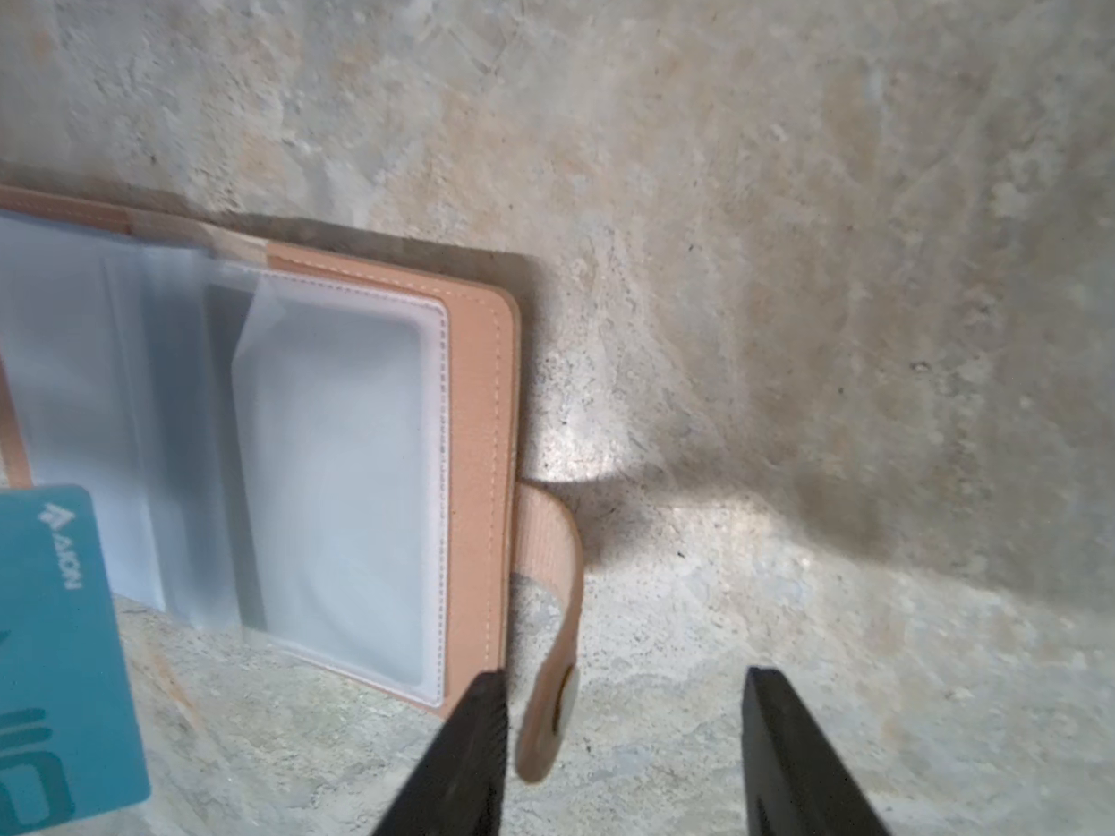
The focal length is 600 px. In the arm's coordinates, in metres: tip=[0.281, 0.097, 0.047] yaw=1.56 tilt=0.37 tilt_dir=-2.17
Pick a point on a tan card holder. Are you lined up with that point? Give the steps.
Tan card holder: pixel (269, 394)
Where the gripper would land: (670, 572)
Error right in the picture ≈ -0.097 m
Error up in the picture ≈ 0.029 m
Picture right, in the arm's axes = (cos(yaw), sin(yaw)) = (cos(1.56), sin(1.56)) = (0.011, 1.000)
Picture up, in the arm's axes = (-sin(yaw), cos(yaw)) = (-1.000, 0.011)
Move = error right × picture right + error up × picture up = -0.097 × (0.011, 1.000) + 0.029 × (-1.000, 0.011) = (-0.030, -0.097) m
Target = tip + move = (0.281, 0.097) + (-0.030, -0.097) = (0.251, 0.000) m
Length of the move = √((-0.030)² + (-0.097)²) = 0.102 m
Lined up (within 0.02 m)? 0.102 ≥ 0.02, so no
